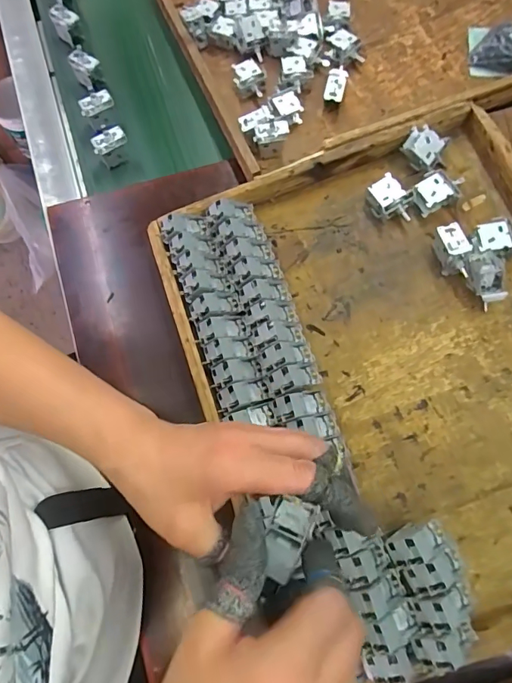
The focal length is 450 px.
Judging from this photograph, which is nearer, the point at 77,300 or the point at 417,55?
the point at 77,300

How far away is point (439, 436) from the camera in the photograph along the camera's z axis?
1.422 ft

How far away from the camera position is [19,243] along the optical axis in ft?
4.15

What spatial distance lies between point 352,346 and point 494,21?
0.51 m

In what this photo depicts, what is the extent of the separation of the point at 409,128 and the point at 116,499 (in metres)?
0.48

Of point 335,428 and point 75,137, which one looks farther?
point 75,137

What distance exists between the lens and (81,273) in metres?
0.53

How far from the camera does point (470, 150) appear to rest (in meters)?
0.50

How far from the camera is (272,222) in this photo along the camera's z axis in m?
0.52

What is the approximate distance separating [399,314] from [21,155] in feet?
3.06

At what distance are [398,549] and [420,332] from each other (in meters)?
0.21

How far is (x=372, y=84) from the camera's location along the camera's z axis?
0.58 meters

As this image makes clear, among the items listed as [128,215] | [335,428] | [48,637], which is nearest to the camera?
[48,637]

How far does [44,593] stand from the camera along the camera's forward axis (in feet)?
0.94

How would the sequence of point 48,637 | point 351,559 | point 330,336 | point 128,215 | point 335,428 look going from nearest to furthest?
point 48,637
point 351,559
point 335,428
point 330,336
point 128,215

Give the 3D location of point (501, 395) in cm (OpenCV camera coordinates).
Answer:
(23.8, 5.2, 43.4)

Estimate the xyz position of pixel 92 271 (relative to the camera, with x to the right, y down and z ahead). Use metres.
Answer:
(-0.192, -0.084, 0.529)

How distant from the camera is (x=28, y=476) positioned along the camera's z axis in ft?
1.16

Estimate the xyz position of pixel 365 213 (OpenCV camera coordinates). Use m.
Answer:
(0.124, -0.145, 0.503)

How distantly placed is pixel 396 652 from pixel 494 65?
2.158ft

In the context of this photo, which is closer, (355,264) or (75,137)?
(355,264)

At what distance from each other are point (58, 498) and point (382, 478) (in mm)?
286

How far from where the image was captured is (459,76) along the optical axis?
570mm
